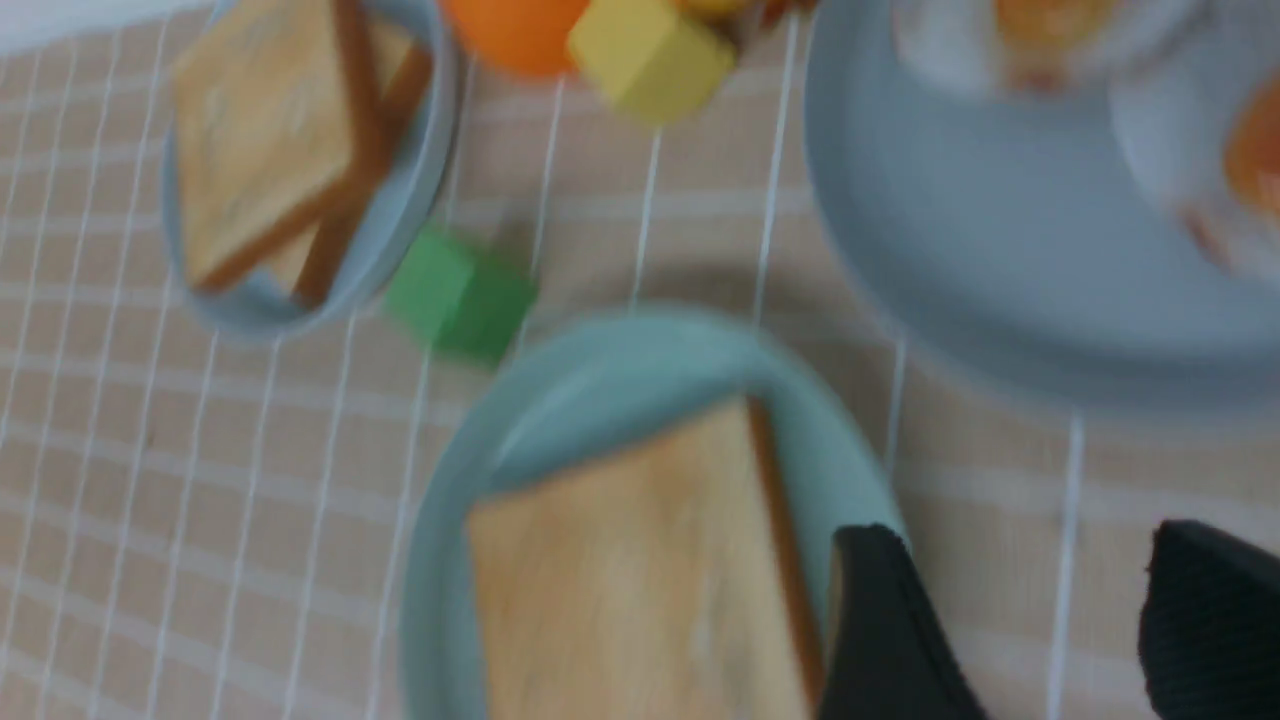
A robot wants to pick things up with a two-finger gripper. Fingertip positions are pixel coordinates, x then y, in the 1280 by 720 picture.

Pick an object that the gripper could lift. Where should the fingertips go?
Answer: [[459, 409], [491, 194]]

